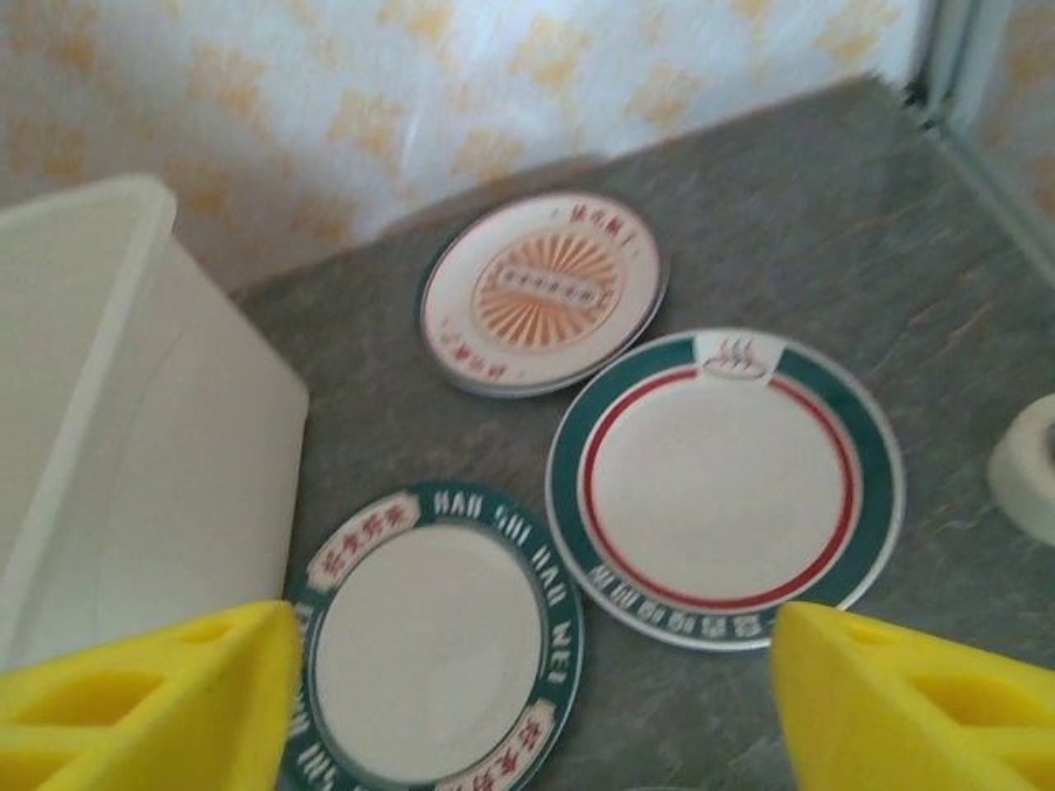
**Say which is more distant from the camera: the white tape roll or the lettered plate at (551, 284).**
lettered plate

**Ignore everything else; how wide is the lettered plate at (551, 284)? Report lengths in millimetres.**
171

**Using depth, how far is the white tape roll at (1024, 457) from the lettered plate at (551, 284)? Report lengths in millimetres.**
290

